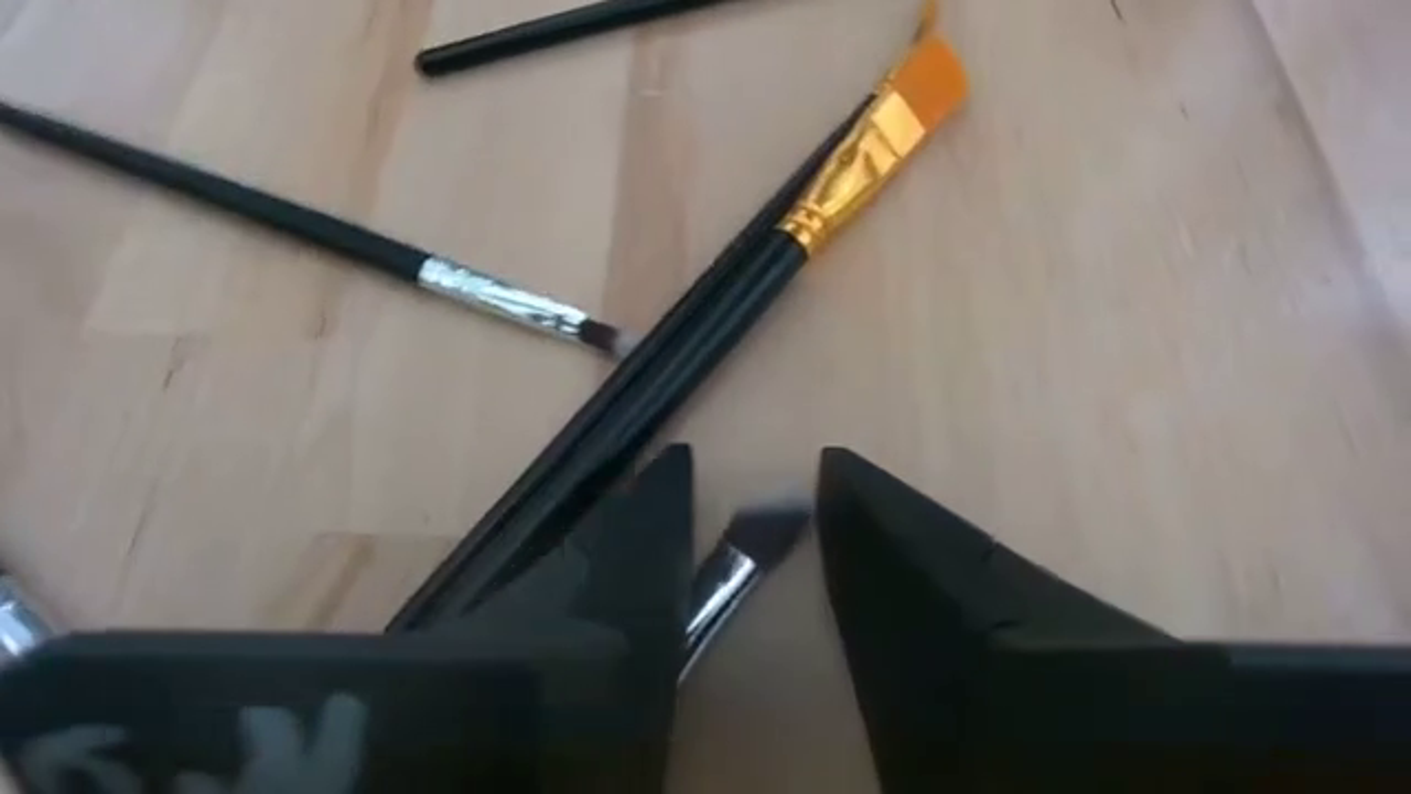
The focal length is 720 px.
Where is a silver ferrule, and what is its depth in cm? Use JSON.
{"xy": [457, 283], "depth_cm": 10.7}
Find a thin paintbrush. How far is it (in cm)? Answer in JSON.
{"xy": [413, 265], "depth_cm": 10.8}
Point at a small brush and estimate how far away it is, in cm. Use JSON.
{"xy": [766, 526], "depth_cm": 9.5}
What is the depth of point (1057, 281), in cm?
10.9
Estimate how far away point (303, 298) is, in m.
0.108
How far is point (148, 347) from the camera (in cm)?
10.5
